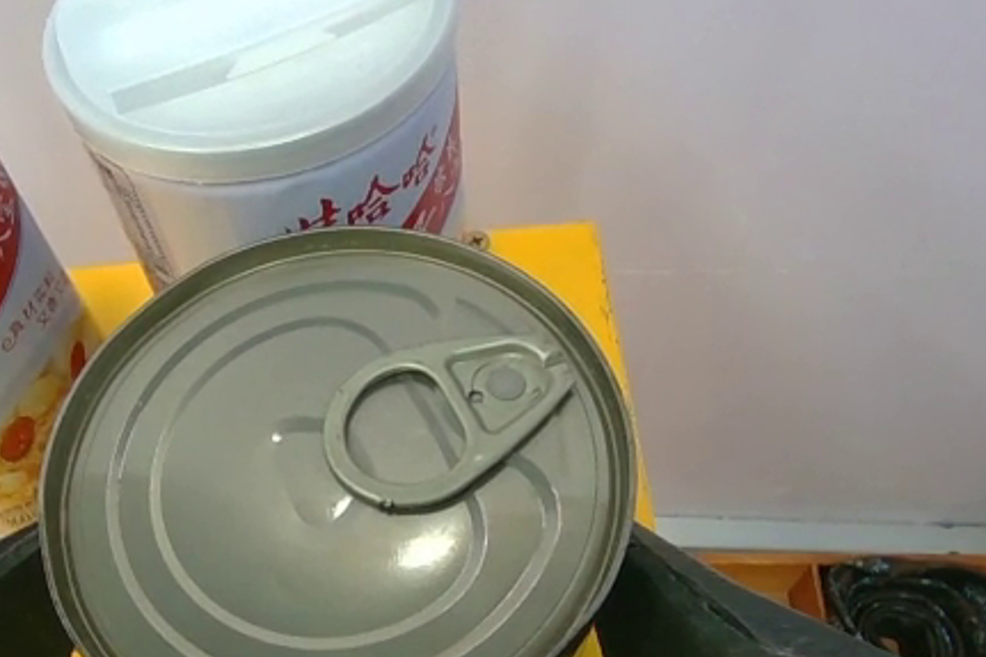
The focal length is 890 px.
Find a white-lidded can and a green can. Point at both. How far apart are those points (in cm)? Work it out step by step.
White-lidded can: at (252, 72), depth ≈ 13.0 cm
Green can: at (339, 481), depth ≈ 11.0 cm
Offset across the image ≈ 6.0 cm
Depth offset = 13.0 - 11.0 = 2.0 cm
Distance = √(offset across the image² + depth offset²) = √(6.0² + 2.0²) = 6.3 cm
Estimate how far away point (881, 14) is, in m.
0.277
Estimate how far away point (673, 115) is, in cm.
31.8
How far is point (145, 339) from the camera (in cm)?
12.4
